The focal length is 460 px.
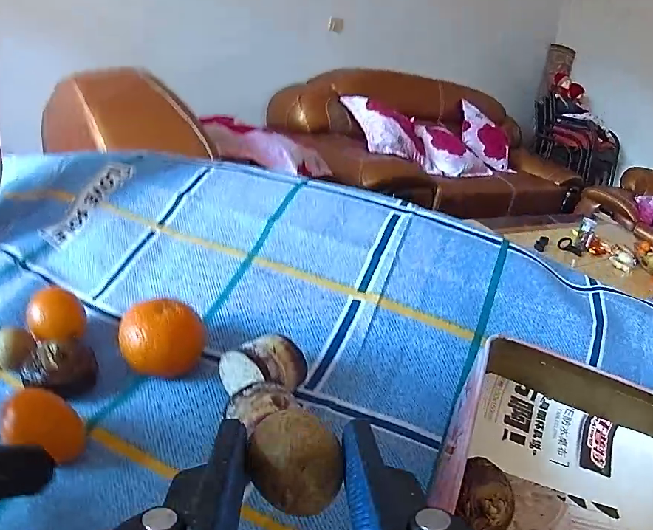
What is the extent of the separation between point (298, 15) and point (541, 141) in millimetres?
2339

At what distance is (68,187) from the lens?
35.2cm

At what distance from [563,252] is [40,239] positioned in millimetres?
1550

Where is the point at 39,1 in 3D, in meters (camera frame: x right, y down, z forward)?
(-1.254, -1.261, 1.506)

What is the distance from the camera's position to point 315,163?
1604mm

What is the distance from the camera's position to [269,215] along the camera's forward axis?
1.055ft

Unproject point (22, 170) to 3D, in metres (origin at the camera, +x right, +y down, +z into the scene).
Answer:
(-0.320, -0.110, 0.400)

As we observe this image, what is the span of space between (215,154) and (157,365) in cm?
91.5

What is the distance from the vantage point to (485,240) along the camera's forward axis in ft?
0.996

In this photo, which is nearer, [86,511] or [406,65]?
[86,511]

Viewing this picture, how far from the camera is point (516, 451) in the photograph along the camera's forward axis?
8.15 inches

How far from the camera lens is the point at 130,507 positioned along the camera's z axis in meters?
0.150

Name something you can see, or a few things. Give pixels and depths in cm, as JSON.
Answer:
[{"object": "small brown fruit", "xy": [295, 462], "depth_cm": 10.5}, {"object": "open pink box", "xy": [611, 398], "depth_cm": 21.1}]

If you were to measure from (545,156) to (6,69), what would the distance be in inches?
150.16

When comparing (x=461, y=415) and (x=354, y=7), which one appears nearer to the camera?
(x=461, y=415)

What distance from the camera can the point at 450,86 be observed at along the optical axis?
113.21 inches

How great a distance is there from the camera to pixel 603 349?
0.246m

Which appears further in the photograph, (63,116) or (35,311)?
(63,116)
